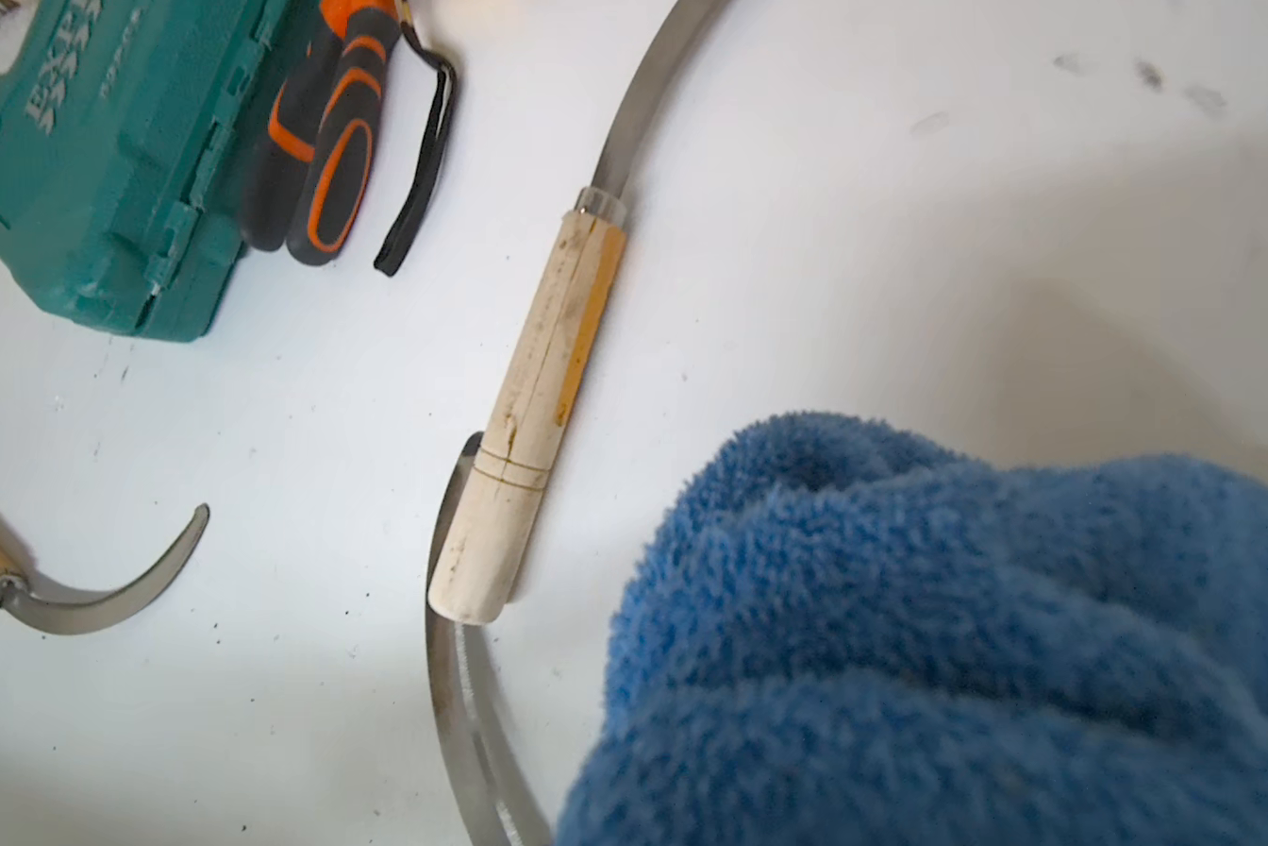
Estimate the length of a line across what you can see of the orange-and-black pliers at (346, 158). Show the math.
Actual size ~ 11.3 cm
Edges: (308, 264), (403, 4)
Size in the image = sqrt((403 - 308)**2 + (264 - 4)**2) = 277 px
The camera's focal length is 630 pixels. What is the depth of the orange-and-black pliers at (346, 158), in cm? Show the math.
Distance from the camera = focal length * actual size / size in the image = 630 * 11.3 / 277 = 25.7 cm
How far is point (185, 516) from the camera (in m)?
0.300
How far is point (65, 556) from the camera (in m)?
0.339
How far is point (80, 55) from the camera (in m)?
0.292
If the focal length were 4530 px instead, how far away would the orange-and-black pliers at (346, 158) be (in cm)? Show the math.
Distance from the camera = focal length * actual size / size in the image = 4530 * 11.3 / 277 = 184.8 cm
